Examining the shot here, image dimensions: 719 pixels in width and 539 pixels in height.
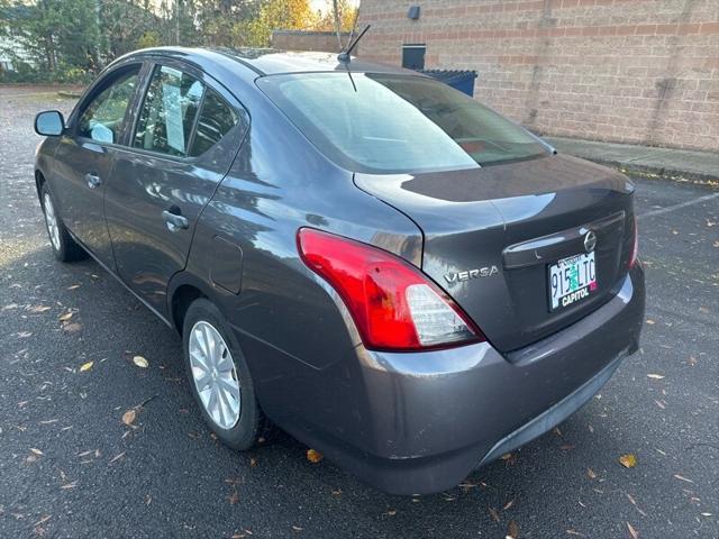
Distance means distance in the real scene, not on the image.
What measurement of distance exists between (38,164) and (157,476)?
10.6 feet

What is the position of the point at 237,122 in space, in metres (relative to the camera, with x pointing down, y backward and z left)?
(-0.61, -2.26, 0.51)

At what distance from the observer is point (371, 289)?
5.36 ft

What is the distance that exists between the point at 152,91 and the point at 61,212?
1690 mm

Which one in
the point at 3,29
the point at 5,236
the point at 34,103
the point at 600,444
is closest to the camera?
the point at 600,444

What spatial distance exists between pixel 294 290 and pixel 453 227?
56 cm

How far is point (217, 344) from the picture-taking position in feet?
7.84

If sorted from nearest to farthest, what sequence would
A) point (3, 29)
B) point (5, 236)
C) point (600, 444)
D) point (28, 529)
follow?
point (28, 529), point (600, 444), point (5, 236), point (3, 29)

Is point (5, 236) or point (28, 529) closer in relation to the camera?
point (28, 529)

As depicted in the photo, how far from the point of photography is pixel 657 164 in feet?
29.0

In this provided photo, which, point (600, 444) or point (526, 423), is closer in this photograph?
point (526, 423)

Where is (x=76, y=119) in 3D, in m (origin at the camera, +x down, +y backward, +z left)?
(-1.03, -3.73, 1.95)

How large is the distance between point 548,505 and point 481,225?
126 cm

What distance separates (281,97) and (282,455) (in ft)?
5.10

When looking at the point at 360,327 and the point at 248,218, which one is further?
the point at 248,218

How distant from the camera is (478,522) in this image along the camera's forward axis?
2107 mm

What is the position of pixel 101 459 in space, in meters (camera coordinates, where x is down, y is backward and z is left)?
(0.83, -2.37, 1.13)

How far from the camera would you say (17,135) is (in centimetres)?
1131

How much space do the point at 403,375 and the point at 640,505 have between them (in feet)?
4.34

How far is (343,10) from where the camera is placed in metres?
30.9

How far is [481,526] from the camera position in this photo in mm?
2092

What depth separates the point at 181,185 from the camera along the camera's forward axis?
240 centimetres

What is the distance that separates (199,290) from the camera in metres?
2.39
